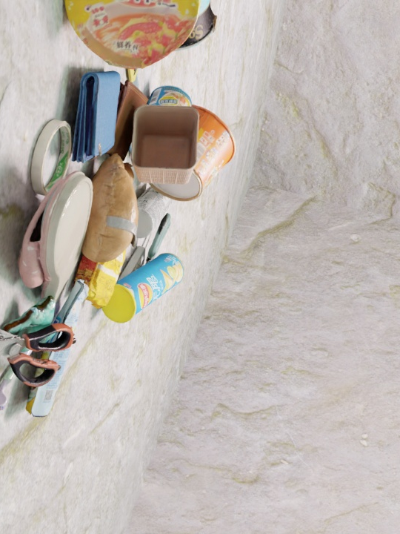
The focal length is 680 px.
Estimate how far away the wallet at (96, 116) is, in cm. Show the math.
Edge pixels: (99, 72), (89, 160)
True span ≈ 10.9 cm
Span in the image = √((99 - 89)² + (160 - 72)²) = 89 px
Depth = focal length × true span / span in the image = 680 × 10.9 / 89 = 83.3 cm
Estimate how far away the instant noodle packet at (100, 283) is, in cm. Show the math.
Edge pixels: (124, 251), (96, 308)
True span ≈ 9.7 cm
Span in the image = √((124 - 96)² + (308 - 251)²) = 64 px
Depth = focal length × true span / span in the image = 680 × 9.7 / 64 = 103.1 cm
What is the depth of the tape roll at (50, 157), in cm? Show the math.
Edge pixels: (57, 119), (42, 196)
True span ≈ 8.8 cm
Span in the image = √((57 - 42)² + (196 - 119)²) = 78 px
Depth = focal length × true span / span in the image = 680 × 8.8 / 78 = 76.7 cm
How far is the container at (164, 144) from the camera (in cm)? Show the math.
Edge pixels: (165, 105), (165, 184)
True span ≈ 11.4 cm
Span in the image = 184 - 105 = 79 px
Depth = focal length × true span / span in the image = 680 × 11.4 / 79 = 98.1 cm
